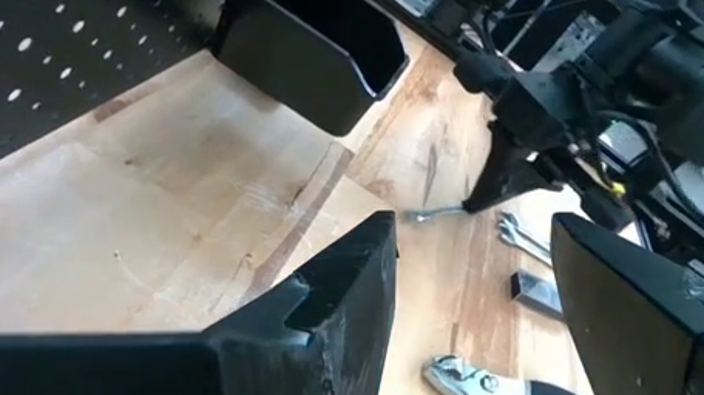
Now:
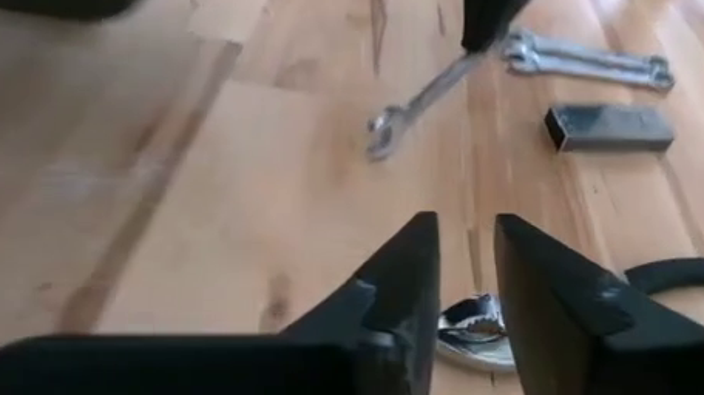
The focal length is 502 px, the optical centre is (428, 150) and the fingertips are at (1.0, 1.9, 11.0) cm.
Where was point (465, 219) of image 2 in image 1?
[453, 315]
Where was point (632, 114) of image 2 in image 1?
[557, 294]
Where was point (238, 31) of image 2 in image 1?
[353, 144]
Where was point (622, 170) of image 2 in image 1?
[543, 326]
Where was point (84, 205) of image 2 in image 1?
[266, 217]
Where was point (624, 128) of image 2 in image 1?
[553, 301]
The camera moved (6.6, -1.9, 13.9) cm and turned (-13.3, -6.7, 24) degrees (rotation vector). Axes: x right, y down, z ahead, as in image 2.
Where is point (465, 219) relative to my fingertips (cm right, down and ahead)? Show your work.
Match in image 1: (453, 315)
Lens distortion: small
With the camera's turn undone = (453, 315) rotated by (13.3, 6.7, -24) degrees = (549, 163)
Disparity in x = 549 - 465 = 84 px
Pixels from centre = 549 - 428 = 121 px
Depth = (focal length · move right - pixels from centre · move ahead) / disparity = (502 · 6.6 - 121 · 13.9) / 84 = (3313.2 - 1681.9) / 84 = 1631.3 / 84 = 19.4 cm
Right of the camera = (x - centre x) · depth / focal length = (465 - 428) · 19.4 / 502 = 1.4 cm
Down from the camera = (y - centre y) · depth / focal length = (219 - 150) · 19.4 / 502 = 2.7 cm
From the fingertips = (right, down, depth) - fingertips = (1.4, 2.7, 19.4) - (1.0, 1.9, 11.0) = (0.4, 0.8, 8.4) cm
If I closed now, would that point be between the fingertips? no
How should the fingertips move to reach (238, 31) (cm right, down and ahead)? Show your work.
Match in image 1: (353, 144)
Lens distortion: small
With the camera's turn undone = (353, 144) rotated by (13.3, 6.7, -24) degrees = (389, 49)
Disparity in x = 389 - 238 = 151 px
Pixels from centre = 389 - 428 = -39 px
Depth = (focal length · move right - pixels from centre · move ahead) / disparity = (502 · 6.6 - (-39) · 13.9) / 151 = (3313.2 - (-542.1)) / 151 = 3855.3 / 151 = 25.5 cm
Right of the camera = (x - centre x) · depth / focal length = (238 - 428) · 25.5 / 502 = -9.7 cm
Down from the camera = (y - centre y) · depth / focal length = (31 - 150) · 25.5 / 502 = -6.0 cm
From the fingertips = (right, down, depth) - fingertips = (-9.7, -6.0, 25.5) - (1.0, 1.9, 11.0) = (-10.7, -7.9, 14.5) cm
If I closed now, would that point be between the fingertips? no
